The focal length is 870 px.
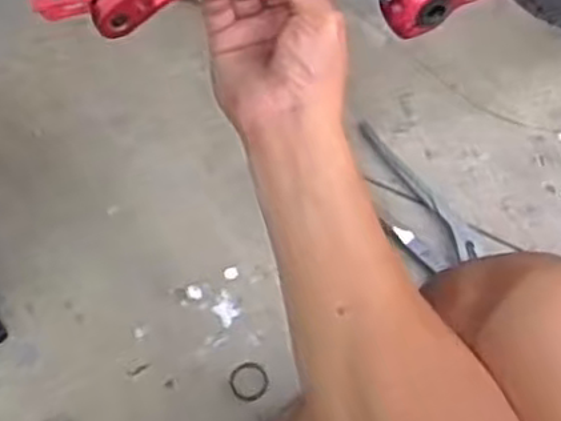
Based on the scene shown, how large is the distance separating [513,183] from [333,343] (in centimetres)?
41.5

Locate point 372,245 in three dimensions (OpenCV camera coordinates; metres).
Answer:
(0.055, 0.021, 0.515)

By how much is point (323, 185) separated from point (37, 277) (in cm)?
40.2

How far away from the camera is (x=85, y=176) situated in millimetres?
888

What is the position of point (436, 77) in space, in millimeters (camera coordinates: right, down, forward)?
(162, -138, 891)

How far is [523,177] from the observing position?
84.4 centimetres

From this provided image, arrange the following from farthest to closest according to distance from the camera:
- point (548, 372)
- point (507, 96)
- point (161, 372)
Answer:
1. point (507, 96)
2. point (161, 372)
3. point (548, 372)

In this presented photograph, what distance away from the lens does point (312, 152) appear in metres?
0.524

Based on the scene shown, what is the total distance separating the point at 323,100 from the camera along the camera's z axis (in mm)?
529

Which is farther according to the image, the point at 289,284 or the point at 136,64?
the point at 136,64

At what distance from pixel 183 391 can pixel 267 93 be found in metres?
0.348

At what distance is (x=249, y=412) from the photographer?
0.771 metres

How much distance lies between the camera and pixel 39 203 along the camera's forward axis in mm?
894

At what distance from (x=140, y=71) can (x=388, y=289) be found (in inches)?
19.26

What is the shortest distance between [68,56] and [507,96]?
0.452 m

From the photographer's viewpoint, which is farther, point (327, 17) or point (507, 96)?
point (507, 96)

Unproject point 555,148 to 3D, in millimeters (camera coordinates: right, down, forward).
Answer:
(278, -63, 854)

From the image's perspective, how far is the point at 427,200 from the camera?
0.836 m

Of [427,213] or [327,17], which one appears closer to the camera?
[327,17]

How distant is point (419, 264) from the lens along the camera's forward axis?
0.802 m

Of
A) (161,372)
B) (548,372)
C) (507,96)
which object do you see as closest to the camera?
(548,372)

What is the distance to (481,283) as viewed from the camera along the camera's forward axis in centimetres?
54.3

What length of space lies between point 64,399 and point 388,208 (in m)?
0.343
